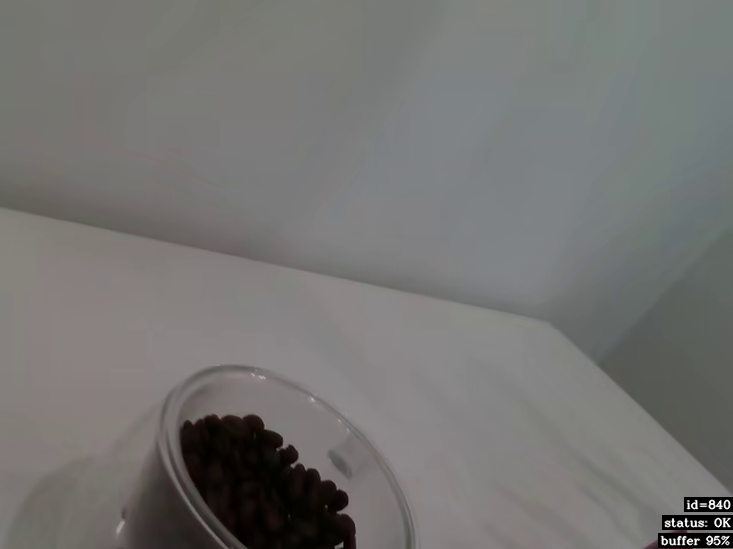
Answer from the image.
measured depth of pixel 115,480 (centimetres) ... 27.0
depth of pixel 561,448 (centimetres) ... 57.1
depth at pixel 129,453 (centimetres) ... 28.5
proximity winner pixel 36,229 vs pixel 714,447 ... pixel 36,229
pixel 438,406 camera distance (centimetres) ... 49.4
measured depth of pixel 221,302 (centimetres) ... 43.1
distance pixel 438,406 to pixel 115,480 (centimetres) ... 27.0
